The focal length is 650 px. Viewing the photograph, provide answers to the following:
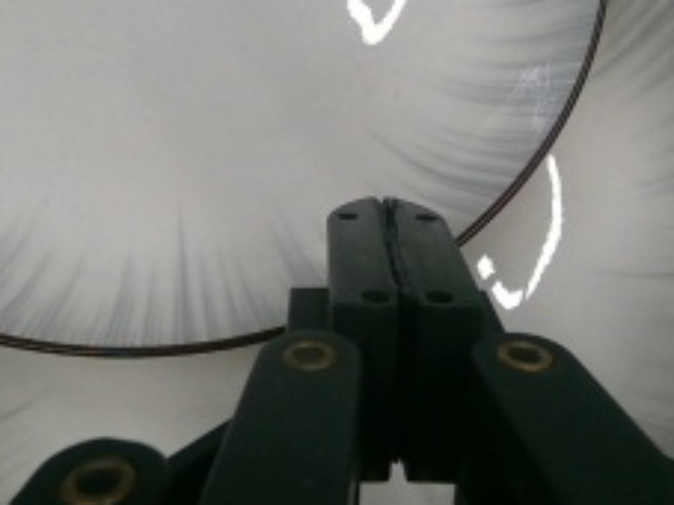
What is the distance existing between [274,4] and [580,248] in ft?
0.318

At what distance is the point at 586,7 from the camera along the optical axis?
0.443 ft

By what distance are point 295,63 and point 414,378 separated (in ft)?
0.354

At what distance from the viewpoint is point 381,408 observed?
0.260 feet

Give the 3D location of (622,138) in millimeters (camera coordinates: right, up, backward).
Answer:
(60, 24, -136)

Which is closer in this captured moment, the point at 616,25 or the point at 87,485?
the point at 87,485

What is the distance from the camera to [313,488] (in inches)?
2.09

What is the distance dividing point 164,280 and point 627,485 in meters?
0.108

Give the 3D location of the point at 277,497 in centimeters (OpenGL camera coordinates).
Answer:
(-0.5, -2.0, -5.2)

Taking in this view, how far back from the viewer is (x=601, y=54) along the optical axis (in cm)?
14.0

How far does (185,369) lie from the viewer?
13.6 centimetres

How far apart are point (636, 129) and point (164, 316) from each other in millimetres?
107

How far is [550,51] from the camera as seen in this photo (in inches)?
5.51

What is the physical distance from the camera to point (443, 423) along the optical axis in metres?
0.079

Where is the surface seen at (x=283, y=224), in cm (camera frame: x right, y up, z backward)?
(-1.2, 0.6, -14.6)

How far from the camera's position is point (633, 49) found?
13.4 cm

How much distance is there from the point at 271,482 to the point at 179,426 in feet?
0.250

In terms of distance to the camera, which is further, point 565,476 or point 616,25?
point 616,25

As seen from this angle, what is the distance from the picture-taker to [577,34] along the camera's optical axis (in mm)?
136
